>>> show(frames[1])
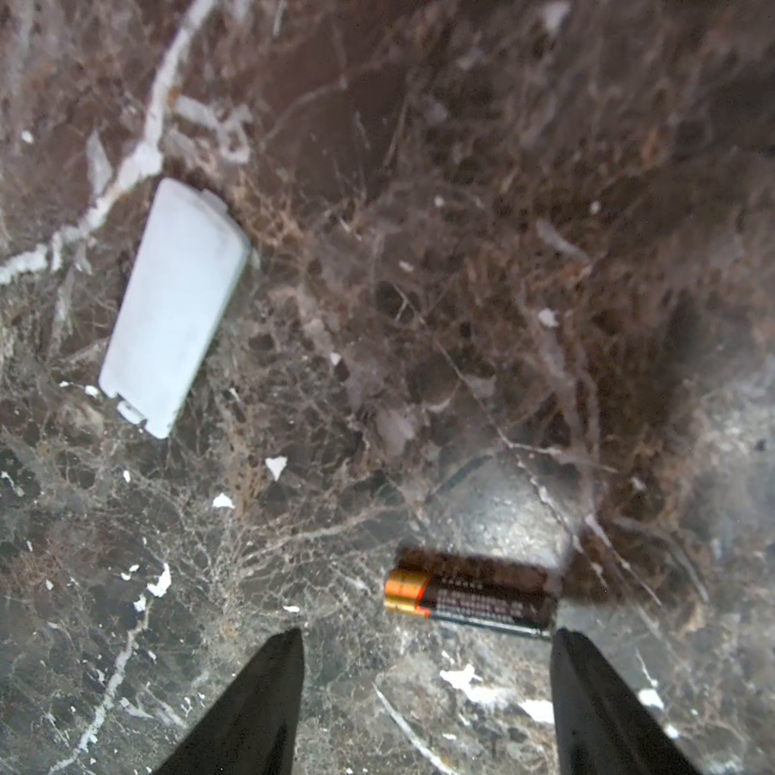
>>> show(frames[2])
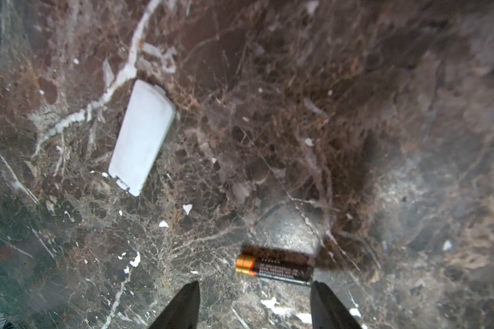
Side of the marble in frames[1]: right.
